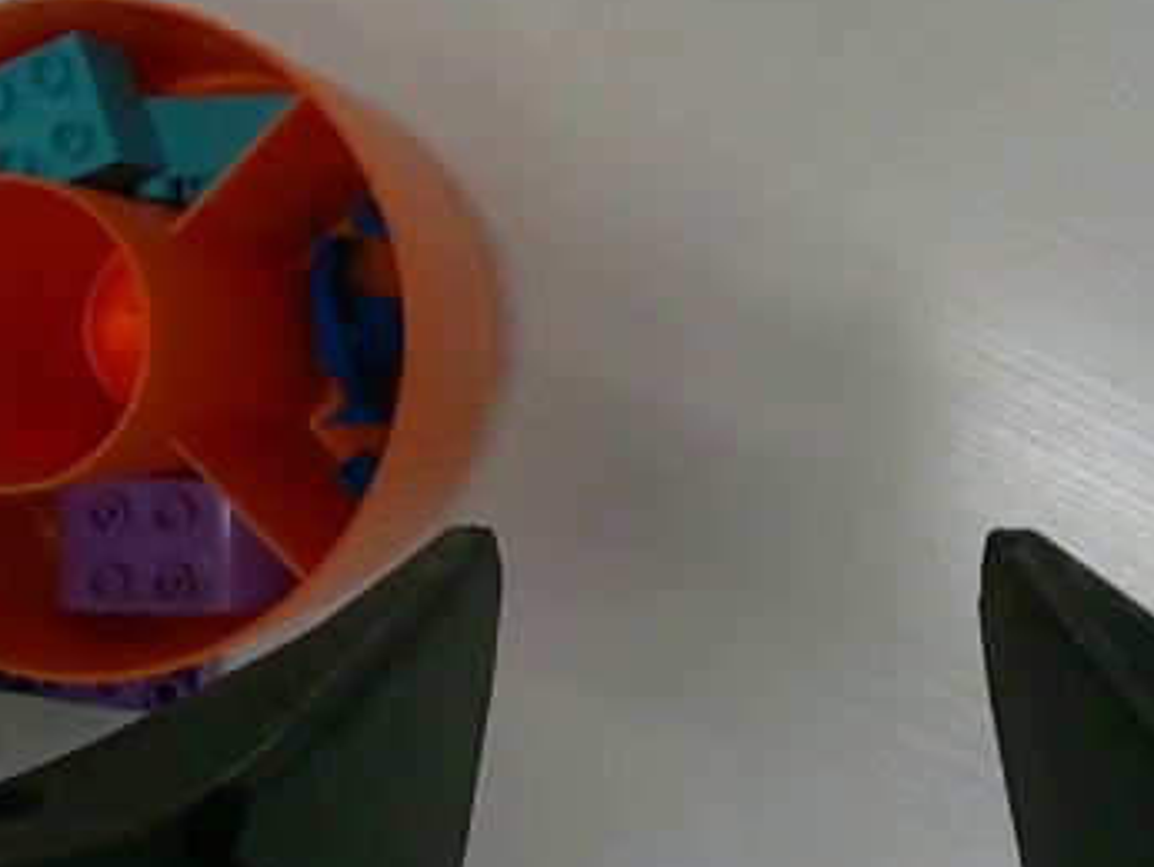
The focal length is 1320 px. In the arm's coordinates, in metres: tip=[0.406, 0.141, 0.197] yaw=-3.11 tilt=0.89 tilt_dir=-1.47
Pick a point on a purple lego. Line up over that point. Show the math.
Purple lego: pixel (148, 548)
Spot straight below the gripper: (812, 468)
Error right in the picture ≈ -0.145 m
Error up in the picture ≈ -0.014 m
Picture right, in the arm's axes = (cos(yaw), sin(yaw)) = (cos(-3.11), sin(-3.11)) = (-1.000, -0.032)
Picture up, in the arm's axes = (-sin(yaw), cos(yaw)) = (0.032, -1.000)
Move = error right × picture right + error up × picture up = -0.145 × (-1.000, -0.032) + (-0.014) × (0.032, -1.000) = (0.145, 0.019) m
Goal = tip + move = (0.406, 0.141) + (0.145, 0.019) = (0.551, 0.160) m
Length of the move = √(0.145² + 0.019²) = 0.146 m
Lined up before moving (within 0.02 m)? 0.146 ≥ 0.02, so no
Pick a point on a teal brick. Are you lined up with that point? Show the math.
Teal brick: pixel (58, 115)
Spot straight below the gripper: (812, 468)
Error right in the picture ≈ -0.163 m
Error up in the picture ≈ 0.082 m
Picture right, in the arm's axes = (cos(yaw), sin(yaw)) = (cos(-3.11), sin(-3.11)) = (-1.000, -0.032)
Picture up, in the arm's axes = (-sin(yaw), cos(yaw)) = (0.032, -1.000)
Move = error right × picture right + error up × picture up = -0.163 × (-1.000, -0.032) + 0.082 × (0.032, -1.000) = (0.166, -0.077) m
Goal = tip + move = (0.406, 0.141) + (0.166, -0.077) = (0.572, 0.064) m
Length of the move = √(0.166² + (-0.077)²) = 0.183 m
Lined up (within 0.02 m)? 0.183 ≥ 0.02, so no
